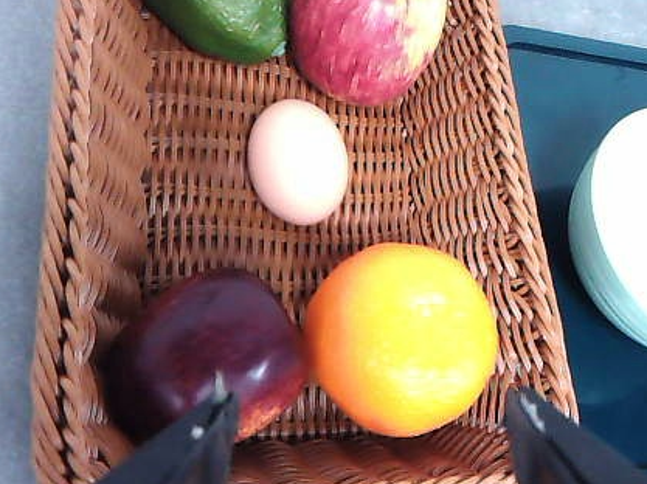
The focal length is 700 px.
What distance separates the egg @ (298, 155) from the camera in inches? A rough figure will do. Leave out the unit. 12
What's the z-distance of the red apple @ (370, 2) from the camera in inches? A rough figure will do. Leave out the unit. 12
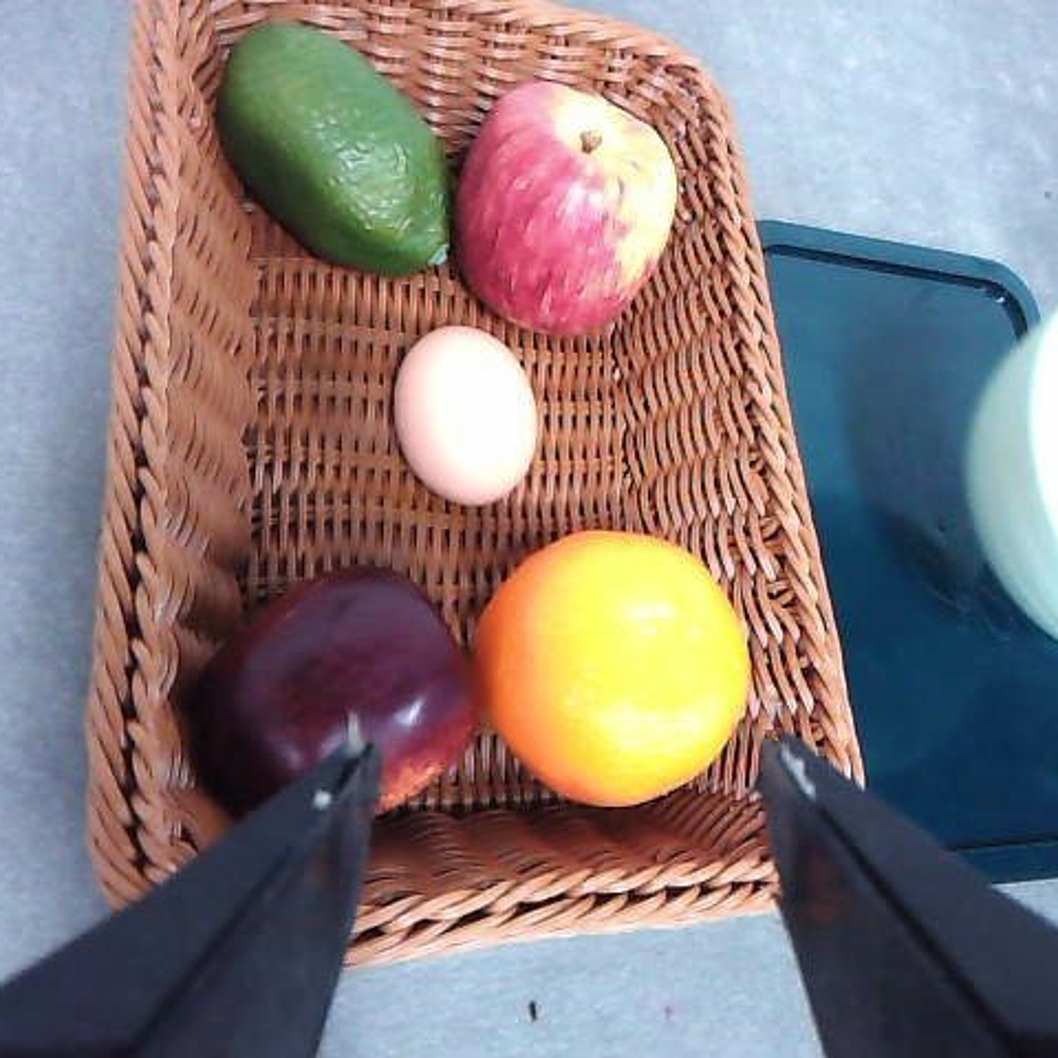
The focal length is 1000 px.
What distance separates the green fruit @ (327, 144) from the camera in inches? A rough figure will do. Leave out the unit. 12
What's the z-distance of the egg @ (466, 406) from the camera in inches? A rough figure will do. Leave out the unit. 12
